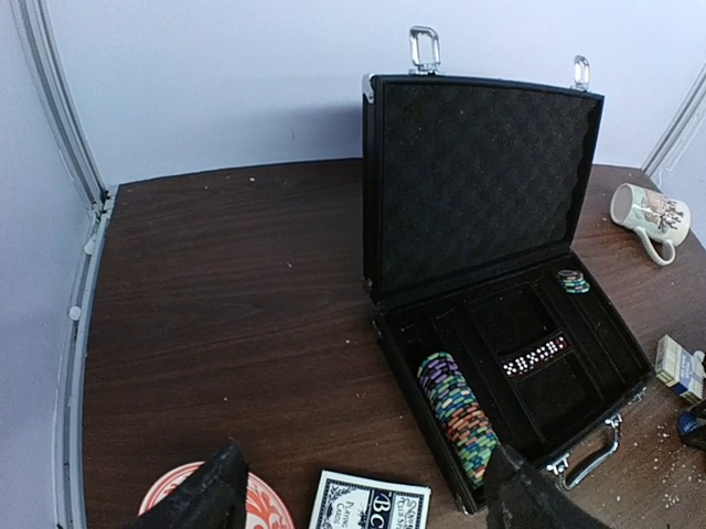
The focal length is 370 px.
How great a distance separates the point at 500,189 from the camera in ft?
1.148

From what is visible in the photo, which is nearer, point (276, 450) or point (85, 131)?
point (276, 450)

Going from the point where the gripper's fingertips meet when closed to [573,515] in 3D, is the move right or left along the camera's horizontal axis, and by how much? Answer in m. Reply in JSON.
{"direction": "right", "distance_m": 0.041}

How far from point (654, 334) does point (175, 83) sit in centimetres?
73.4

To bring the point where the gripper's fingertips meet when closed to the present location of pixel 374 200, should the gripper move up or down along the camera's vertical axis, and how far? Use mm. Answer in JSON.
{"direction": "up", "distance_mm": 114}

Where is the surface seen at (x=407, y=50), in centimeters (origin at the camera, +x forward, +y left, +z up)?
(42.7, -6.1, 29.8)

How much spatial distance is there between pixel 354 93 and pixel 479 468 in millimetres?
463

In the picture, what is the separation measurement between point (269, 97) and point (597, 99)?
0.403 metres

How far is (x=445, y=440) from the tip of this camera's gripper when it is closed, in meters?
0.220

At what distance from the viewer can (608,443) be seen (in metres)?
0.318

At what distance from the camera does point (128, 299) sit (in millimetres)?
350

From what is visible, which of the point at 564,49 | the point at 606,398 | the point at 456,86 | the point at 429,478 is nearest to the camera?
the point at 456,86

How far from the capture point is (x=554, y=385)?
34.9 cm

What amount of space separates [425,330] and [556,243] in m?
0.227

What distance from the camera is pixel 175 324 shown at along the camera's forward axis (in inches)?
13.49

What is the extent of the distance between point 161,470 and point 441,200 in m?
0.347

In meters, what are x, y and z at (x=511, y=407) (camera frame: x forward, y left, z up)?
(0.318, -0.142, -0.125)

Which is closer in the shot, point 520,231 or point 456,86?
point 456,86

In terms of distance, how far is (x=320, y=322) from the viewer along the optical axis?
370 mm

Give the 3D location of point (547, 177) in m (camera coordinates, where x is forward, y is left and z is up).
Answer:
(0.371, -0.208, 0.109)

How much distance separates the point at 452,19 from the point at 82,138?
522 mm

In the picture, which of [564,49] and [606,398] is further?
[564,49]

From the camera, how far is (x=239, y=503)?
86 millimetres

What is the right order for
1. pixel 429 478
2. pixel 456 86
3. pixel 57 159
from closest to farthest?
pixel 456 86 → pixel 429 478 → pixel 57 159

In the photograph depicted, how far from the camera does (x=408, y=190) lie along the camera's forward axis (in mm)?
306

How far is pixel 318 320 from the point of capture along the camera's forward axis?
1.217ft

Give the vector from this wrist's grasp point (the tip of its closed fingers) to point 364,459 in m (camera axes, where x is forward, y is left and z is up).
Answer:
(0.201, -0.001, -0.106)
